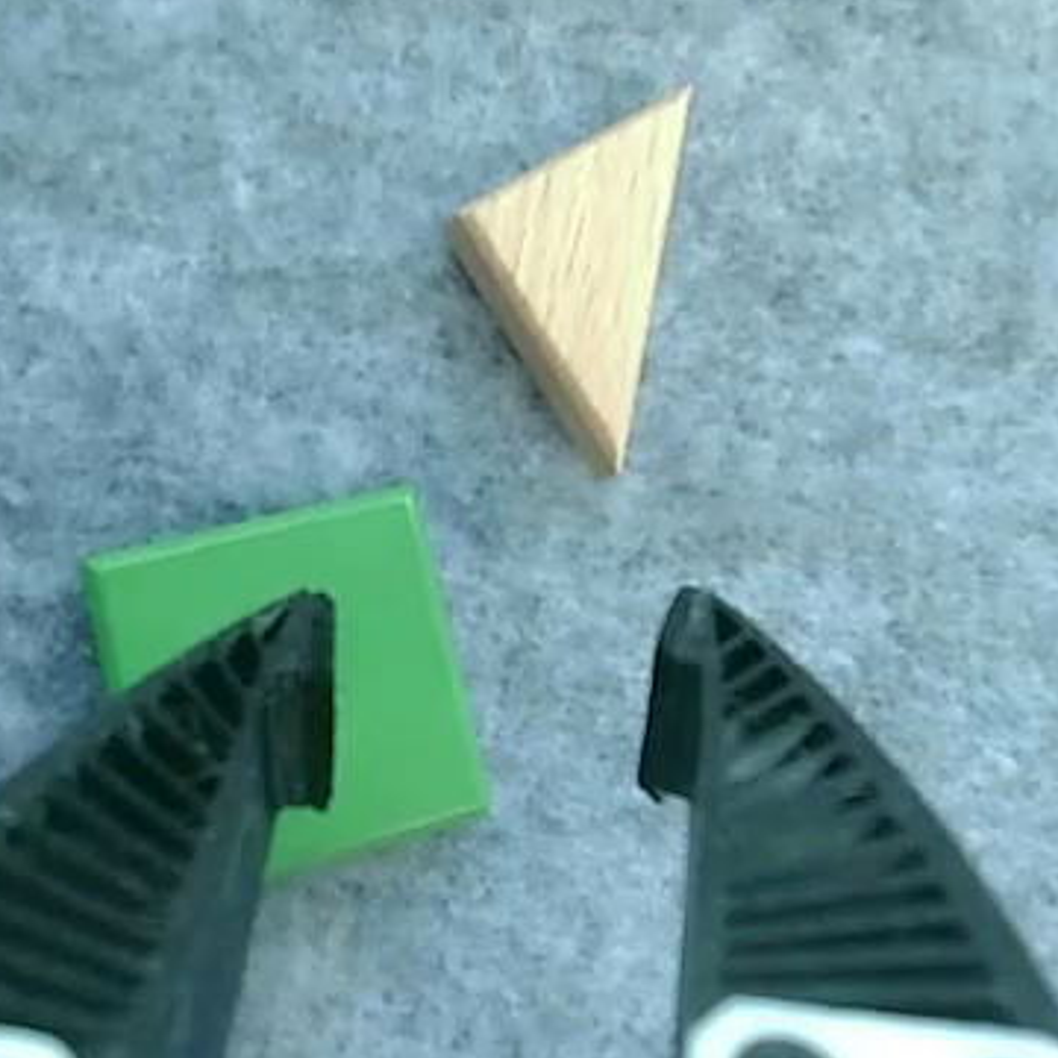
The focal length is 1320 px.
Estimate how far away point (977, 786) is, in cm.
15.7
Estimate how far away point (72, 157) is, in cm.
14.9
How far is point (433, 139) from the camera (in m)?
0.159
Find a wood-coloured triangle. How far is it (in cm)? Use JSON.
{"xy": [586, 265], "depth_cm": 15.0}
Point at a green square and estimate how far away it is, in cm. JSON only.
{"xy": [389, 680], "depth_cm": 13.7}
